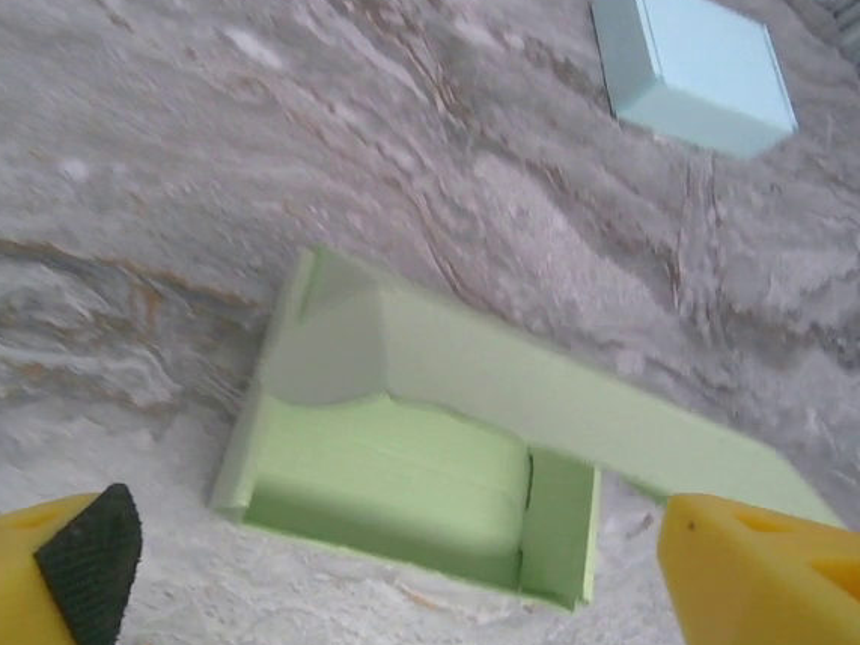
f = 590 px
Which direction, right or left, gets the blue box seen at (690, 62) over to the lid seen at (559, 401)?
left
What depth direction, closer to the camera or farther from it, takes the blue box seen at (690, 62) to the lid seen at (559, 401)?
closer
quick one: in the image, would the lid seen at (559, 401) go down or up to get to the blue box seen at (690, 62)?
up
